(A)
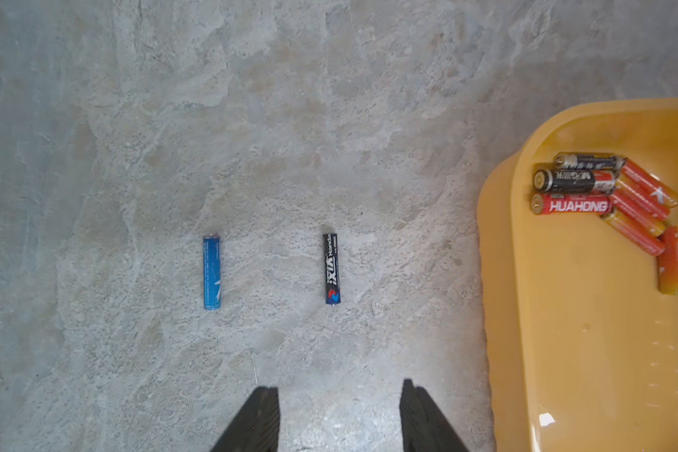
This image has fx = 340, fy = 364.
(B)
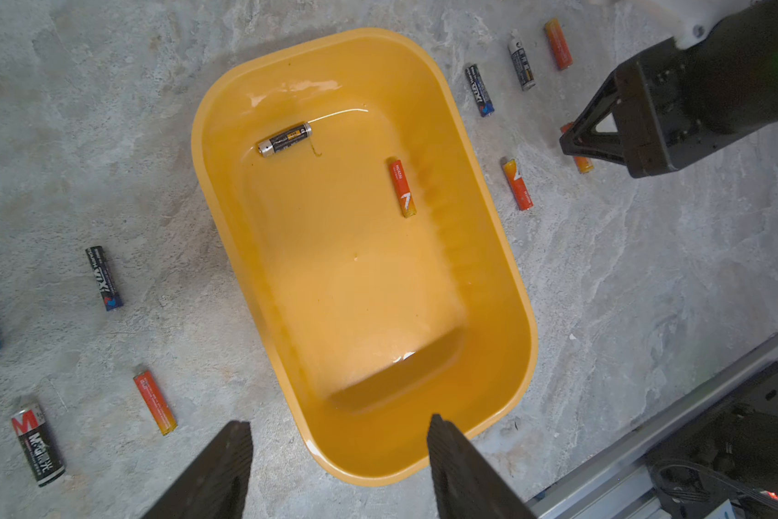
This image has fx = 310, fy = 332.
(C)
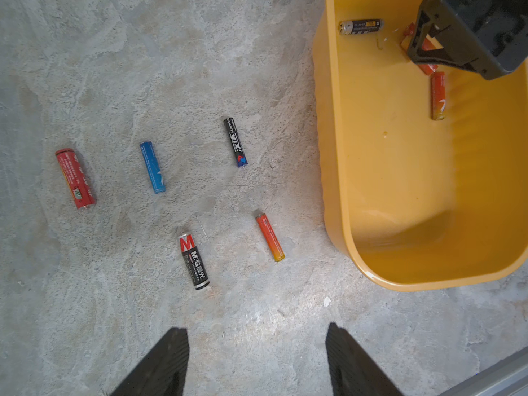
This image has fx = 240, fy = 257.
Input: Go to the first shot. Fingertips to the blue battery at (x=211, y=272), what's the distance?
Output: 0.137 m
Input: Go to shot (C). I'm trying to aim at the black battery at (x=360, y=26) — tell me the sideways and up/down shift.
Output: Right 0.095 m; up 0.119 m
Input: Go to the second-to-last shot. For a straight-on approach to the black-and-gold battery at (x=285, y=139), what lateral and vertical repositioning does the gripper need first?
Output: Left 0.044 m; up 0.055 m
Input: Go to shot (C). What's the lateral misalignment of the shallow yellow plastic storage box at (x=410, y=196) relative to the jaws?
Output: Right 0.149 m
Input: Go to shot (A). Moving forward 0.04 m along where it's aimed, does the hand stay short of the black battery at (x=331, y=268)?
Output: Yes
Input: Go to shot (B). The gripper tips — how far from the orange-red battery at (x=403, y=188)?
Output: 0.187 m
